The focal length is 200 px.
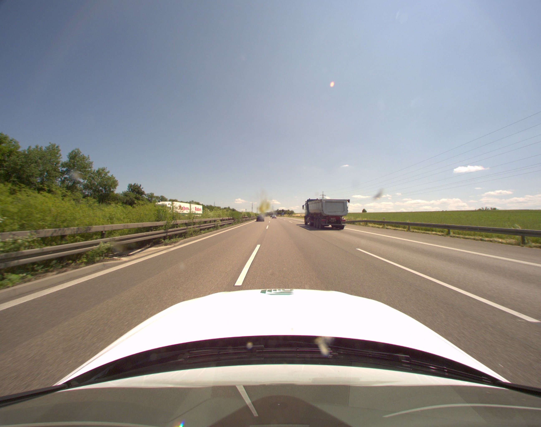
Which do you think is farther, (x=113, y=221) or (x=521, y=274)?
(x=113, y=221)

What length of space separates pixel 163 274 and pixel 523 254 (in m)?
11.8

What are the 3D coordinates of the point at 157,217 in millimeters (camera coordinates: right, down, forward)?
(-5892, 265, 10213)

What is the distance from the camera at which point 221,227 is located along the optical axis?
20522 millimetres

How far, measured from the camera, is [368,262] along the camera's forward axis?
621cm

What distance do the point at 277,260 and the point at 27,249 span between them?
20.2 feet

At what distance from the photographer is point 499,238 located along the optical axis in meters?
10.8

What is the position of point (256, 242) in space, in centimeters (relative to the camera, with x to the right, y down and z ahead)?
(-100, 164, 1123)

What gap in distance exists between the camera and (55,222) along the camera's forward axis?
209 inches

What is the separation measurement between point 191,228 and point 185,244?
242 centimetres

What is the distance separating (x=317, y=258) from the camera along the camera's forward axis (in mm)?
6852

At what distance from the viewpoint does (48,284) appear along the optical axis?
4523mm

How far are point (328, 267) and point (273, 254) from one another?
2508 mm

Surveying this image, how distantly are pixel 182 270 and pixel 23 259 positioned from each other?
3.29m

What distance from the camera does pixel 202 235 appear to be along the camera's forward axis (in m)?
14.2

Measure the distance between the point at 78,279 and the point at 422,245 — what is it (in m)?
12.4

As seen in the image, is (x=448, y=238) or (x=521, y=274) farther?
(x=448, y=238)

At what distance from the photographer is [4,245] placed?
418cm

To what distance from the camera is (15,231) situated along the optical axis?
4589 millimetres

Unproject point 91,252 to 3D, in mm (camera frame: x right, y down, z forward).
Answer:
(-6018, 1317, 6651)

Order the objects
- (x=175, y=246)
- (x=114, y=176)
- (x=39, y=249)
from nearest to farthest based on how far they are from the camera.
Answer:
(x=39, y=249)
(x=175, y=246)
(x=114, y=176)

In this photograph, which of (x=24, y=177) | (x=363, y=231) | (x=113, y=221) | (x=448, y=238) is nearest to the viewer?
(x=113, y=221)

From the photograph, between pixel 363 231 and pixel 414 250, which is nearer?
pixel 414 250
